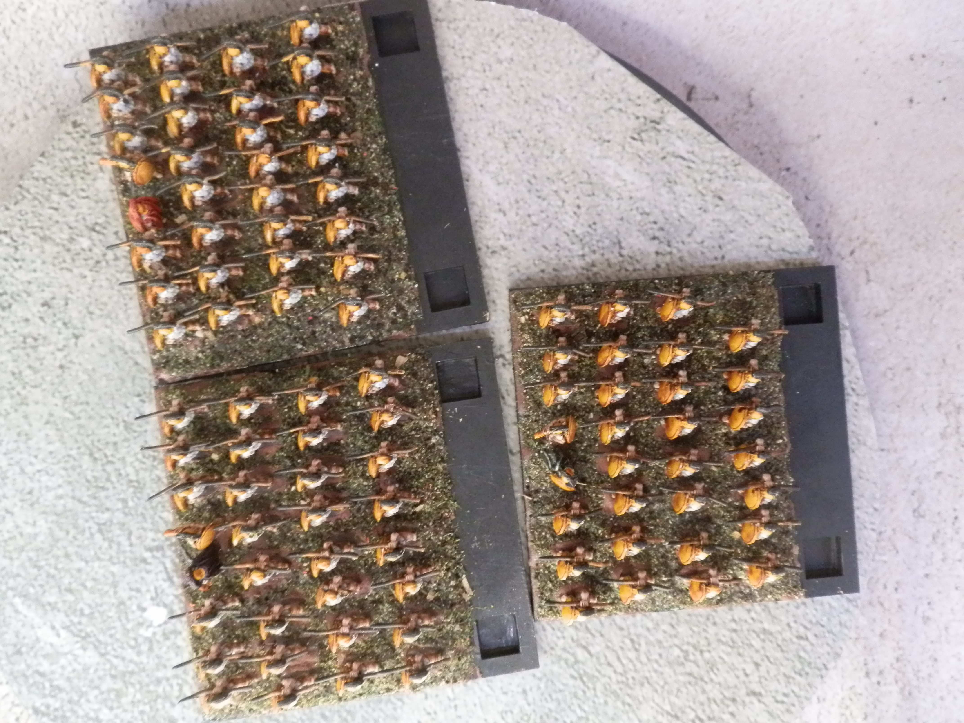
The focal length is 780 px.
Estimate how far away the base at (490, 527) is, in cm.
14.2
